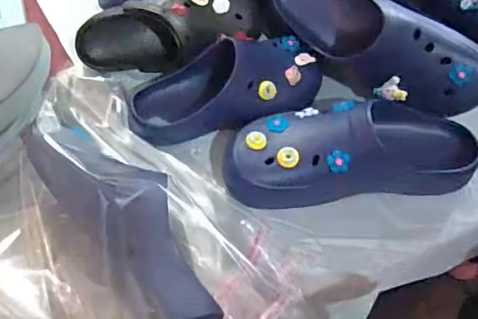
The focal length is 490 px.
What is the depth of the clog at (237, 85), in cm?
65.0
